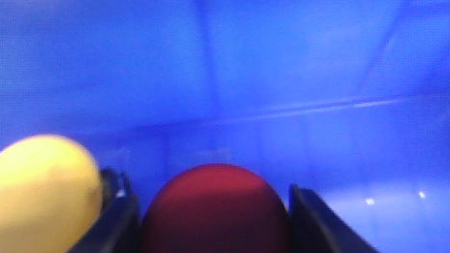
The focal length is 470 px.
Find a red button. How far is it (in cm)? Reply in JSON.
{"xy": [216, 239], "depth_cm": 10.7}
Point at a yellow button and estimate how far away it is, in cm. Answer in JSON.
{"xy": [33, 199], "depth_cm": 13.5}
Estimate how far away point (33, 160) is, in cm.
14.1
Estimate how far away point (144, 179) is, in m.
0.194
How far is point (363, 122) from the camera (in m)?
0.201
